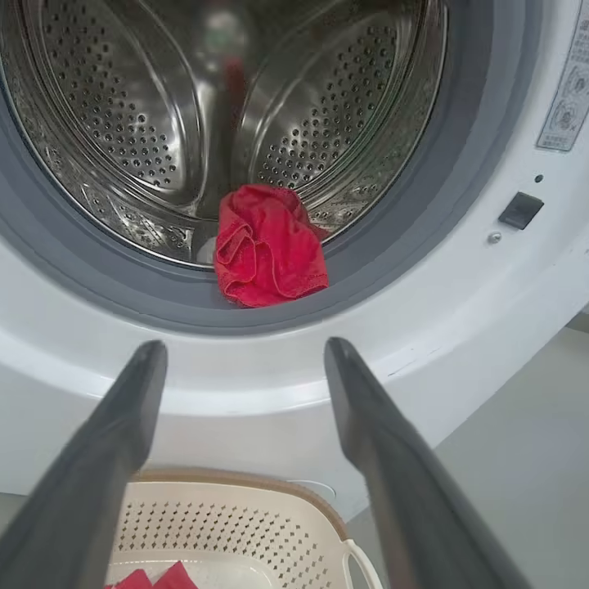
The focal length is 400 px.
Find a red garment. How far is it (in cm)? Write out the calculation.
Pixel: (269, 245)
Edge pixels: (216, 248), (321, 241)
Size in the image = sqrt((321 - 216)^2 + (248 - 241)^2) = 105 px
Physical size: about 9.3 cm
Distance = focal length * physical size / size in the image = 400 * 9.3 / 105 = 35.4 cm
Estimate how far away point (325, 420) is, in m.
0.377
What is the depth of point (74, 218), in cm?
32.1
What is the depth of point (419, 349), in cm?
33.0
